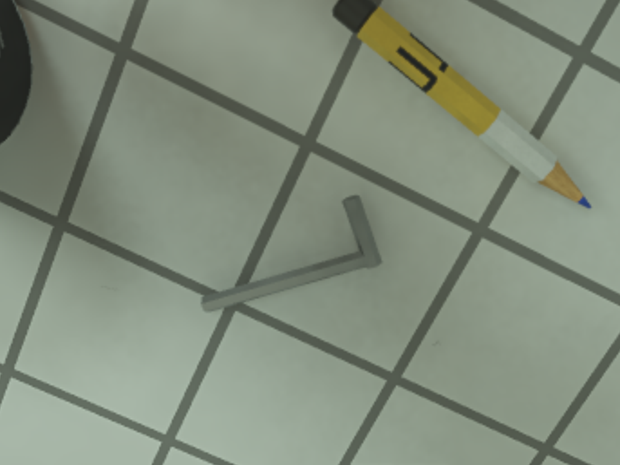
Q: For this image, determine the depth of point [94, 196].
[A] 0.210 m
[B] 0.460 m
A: A
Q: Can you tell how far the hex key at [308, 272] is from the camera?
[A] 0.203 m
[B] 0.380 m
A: A
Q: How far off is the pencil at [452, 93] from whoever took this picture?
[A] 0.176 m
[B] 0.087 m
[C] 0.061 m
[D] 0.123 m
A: A
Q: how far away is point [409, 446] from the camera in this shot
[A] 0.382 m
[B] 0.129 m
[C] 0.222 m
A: C
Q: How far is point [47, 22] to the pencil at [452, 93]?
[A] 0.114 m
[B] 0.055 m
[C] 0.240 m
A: A
